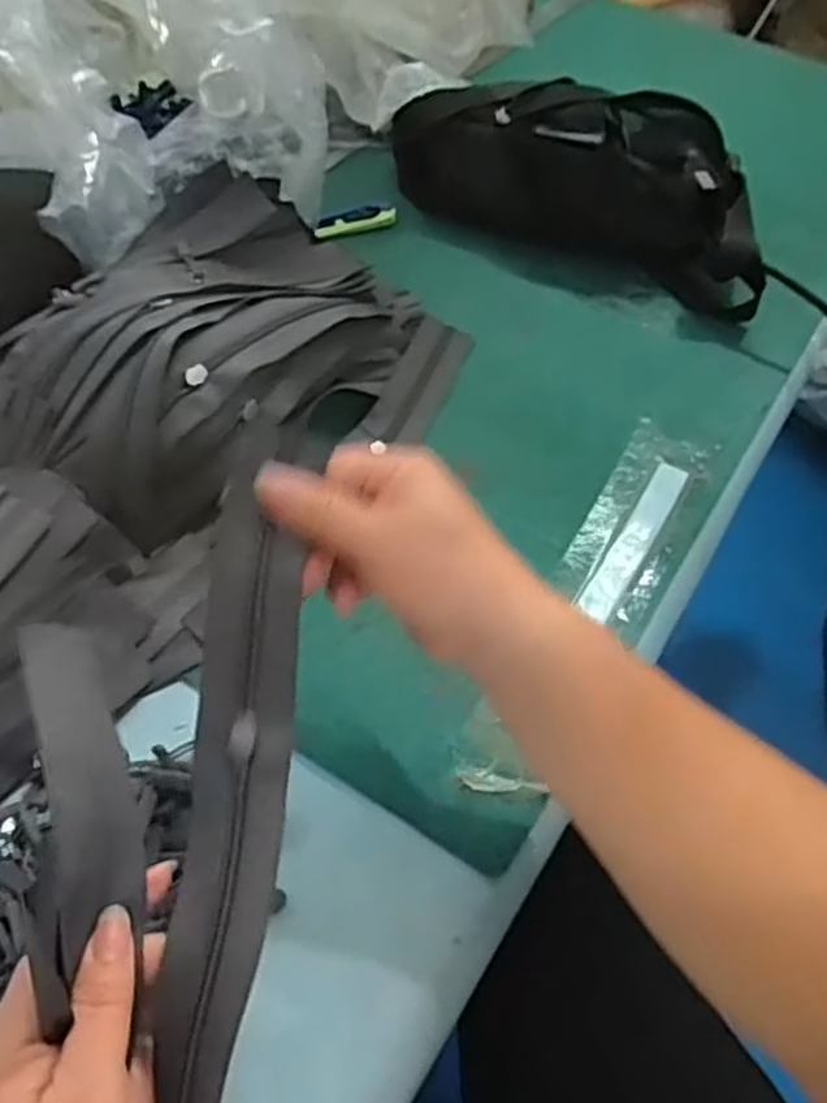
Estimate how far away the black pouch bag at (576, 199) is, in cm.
67.5
